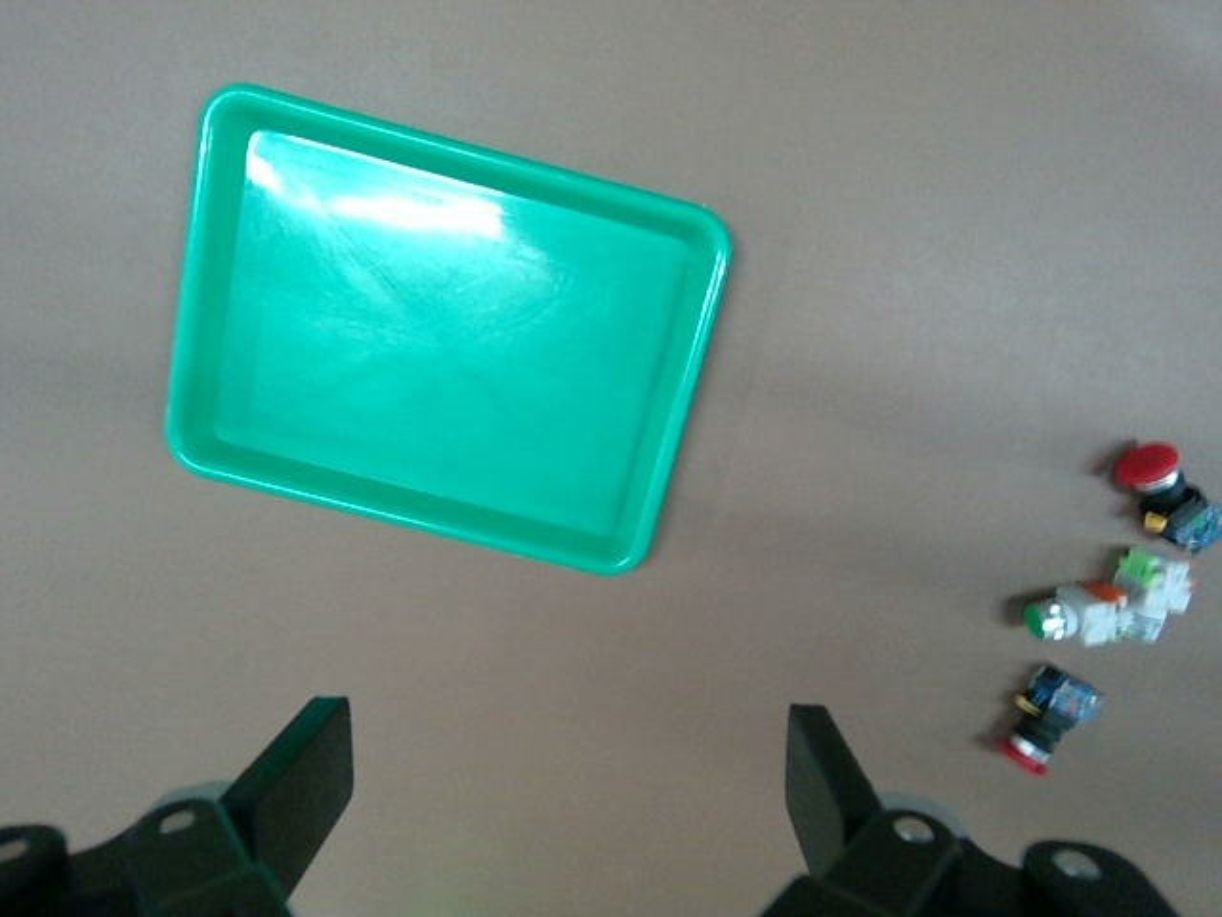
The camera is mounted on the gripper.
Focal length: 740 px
The green tray seen at (440, 335) has a depth from the camera of 50 cm.
The green tray seen at (440, 335) measures 33 cm across.
